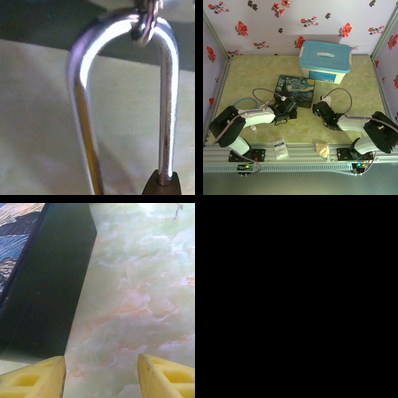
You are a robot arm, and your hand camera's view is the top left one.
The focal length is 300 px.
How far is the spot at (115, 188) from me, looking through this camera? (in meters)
About 0.107 meters from the camera.
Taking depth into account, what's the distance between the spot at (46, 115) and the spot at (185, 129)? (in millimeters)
About 53 millimeters, straight-line.
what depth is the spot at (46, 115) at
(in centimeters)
Depth: 10.7 centimeters.
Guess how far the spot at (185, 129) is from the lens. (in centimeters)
The camera is 11.3 centimeters from the spot at (185, 129).
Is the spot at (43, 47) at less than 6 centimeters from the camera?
Nope
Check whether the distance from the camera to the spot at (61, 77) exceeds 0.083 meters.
Yep
